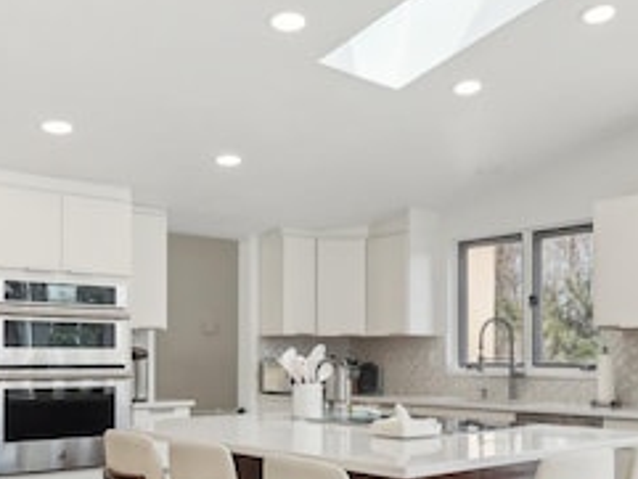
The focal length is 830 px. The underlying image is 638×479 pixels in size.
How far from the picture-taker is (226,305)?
6384mm

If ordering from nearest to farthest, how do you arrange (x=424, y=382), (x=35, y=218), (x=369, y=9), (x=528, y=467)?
(x=528, y=467) → (x=369, y=9) → (x=35, y=218) → (x=424, y=382)

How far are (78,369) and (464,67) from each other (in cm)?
271

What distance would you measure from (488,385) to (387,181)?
154cm

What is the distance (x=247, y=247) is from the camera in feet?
21.2

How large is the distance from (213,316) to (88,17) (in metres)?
3.17

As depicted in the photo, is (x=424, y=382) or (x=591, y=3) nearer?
(x=591, y=3)

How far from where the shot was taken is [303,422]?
343cm

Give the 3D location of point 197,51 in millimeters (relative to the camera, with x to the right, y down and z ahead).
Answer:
(-490, -774, 3782)

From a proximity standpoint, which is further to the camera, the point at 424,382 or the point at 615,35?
the point at 424,382

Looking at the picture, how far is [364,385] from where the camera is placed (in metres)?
6.38

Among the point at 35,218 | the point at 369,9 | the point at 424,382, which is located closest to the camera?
the point at 369,9

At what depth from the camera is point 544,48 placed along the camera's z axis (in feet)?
12.8

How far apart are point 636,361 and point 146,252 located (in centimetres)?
316

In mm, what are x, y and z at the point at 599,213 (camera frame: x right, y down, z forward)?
(1610, -148, 4612)

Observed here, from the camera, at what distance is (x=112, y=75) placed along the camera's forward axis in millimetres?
3950

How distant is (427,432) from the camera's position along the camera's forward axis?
2834 millimetres

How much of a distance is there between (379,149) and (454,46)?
1135 millimetres

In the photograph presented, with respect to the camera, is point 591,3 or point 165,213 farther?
point 165,213

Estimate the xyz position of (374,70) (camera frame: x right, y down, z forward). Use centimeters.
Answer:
(29, -79, 414)

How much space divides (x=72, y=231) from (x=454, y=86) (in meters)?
2.33

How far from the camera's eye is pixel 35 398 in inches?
184

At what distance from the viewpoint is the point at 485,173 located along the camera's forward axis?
17.9 ft
